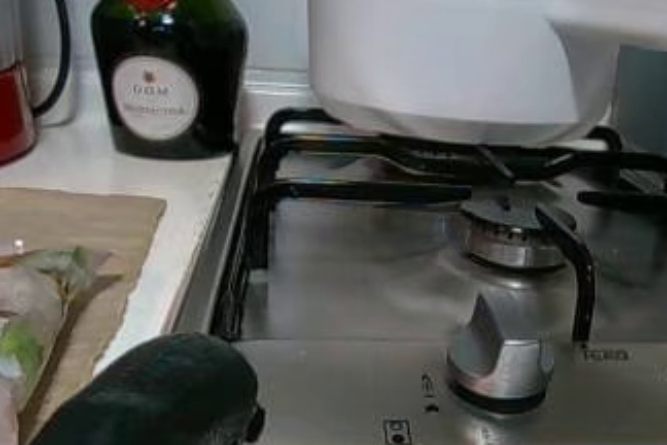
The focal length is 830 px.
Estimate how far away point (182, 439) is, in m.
0.078
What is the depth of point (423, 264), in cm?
38.0
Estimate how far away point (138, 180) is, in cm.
51.4
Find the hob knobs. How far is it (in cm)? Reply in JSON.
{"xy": [501, 361], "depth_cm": 23.0}
